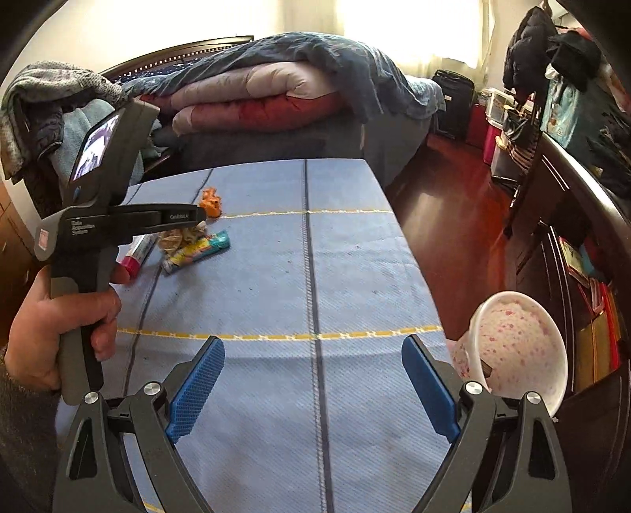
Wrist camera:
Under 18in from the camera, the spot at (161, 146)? no
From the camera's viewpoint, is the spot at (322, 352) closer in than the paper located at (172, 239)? yes
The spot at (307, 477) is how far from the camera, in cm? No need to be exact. about 11cm
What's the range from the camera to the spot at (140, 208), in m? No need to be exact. about 0.12m
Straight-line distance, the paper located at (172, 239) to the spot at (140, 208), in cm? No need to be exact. about 11cm
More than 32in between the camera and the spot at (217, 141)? no
